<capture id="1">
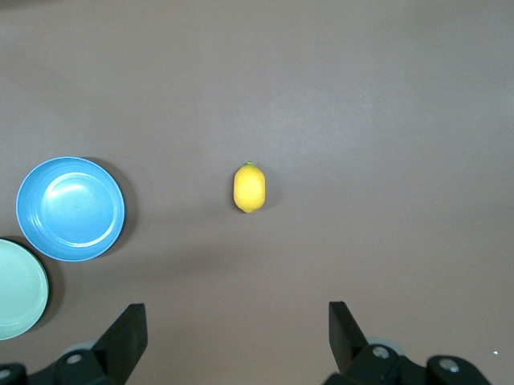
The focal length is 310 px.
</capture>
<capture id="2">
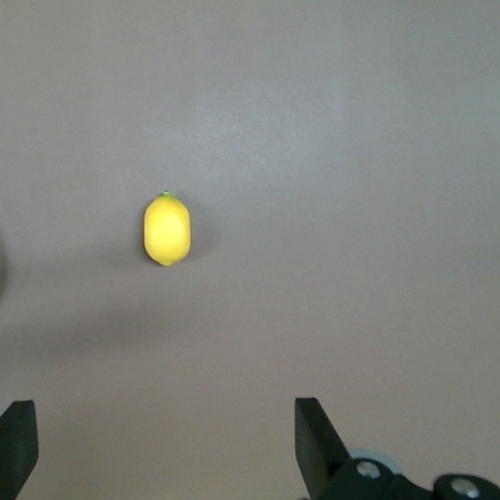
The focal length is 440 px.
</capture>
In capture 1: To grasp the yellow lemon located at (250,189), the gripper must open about 5.9 centimeters.
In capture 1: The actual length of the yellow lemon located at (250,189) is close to 9.3 centimeters.
